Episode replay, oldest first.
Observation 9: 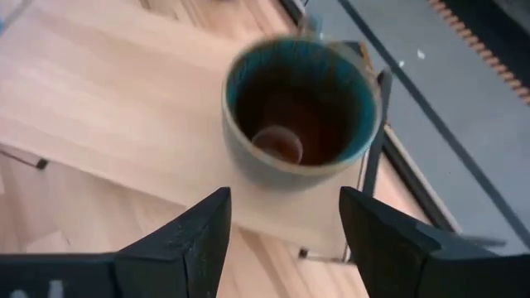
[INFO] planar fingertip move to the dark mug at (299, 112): Right: 22 mm and up: 3 mm
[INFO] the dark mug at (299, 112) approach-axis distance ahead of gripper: 141 mm
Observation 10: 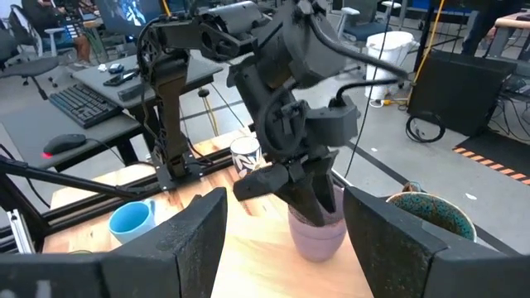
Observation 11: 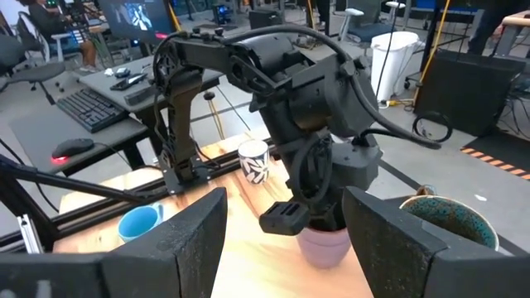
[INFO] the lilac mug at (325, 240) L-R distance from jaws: Right: 71 mm
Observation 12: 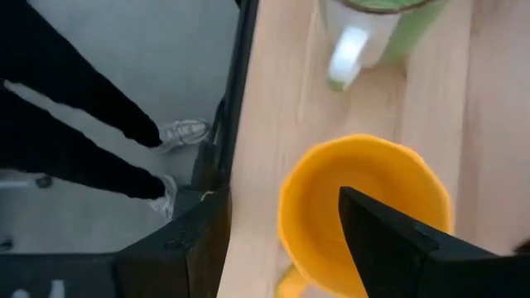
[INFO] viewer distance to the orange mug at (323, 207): 216 mm
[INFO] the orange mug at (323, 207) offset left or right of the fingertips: Right: 38 mm
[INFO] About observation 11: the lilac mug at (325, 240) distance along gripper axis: 187 mm
